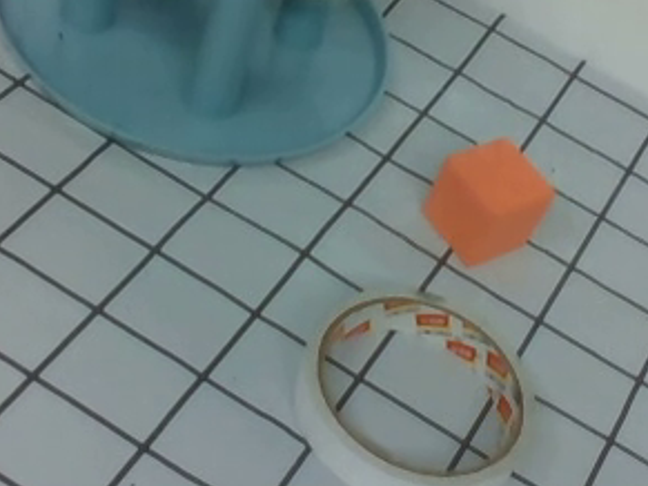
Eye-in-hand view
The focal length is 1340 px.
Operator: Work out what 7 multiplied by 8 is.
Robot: 7 multiplied by 8 is 56.
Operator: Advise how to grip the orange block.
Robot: Grip it gently by opposite sides.
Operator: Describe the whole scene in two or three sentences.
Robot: A roll of tape and an orange block rest on a white surface marked with a grid of dark lines. At the top left is part of a blue-green object with a round base and upright posts.
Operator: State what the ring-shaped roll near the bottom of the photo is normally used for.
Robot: It is normally used for sticking things together or sealing packages.
Operator: Need to know the nearer one: the stand at x=188, y=85 or pixel x=110, y=351.
Robot: Pixel x=110, y=351, it seems.
